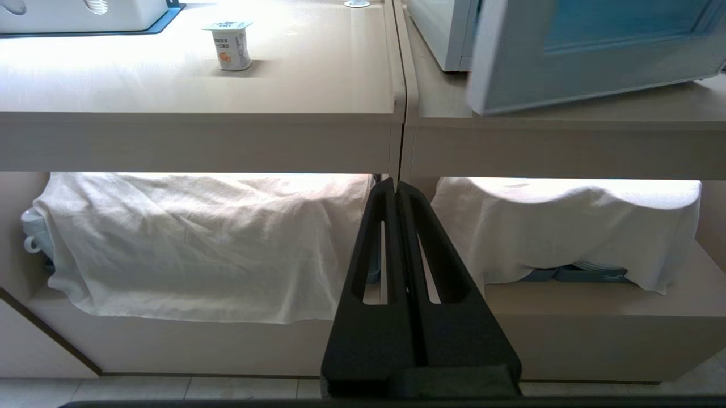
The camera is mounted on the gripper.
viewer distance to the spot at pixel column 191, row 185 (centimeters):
82.9
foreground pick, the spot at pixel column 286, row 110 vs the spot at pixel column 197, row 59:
spot at pixel column 286, row 110
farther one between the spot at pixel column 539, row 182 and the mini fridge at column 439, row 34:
spot at pixel column 539, row 182
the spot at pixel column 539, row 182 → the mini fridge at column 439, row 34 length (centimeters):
39.6
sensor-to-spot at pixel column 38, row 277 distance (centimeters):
85.2
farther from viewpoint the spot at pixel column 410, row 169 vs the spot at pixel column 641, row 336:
spot at pixel column 641, row 336
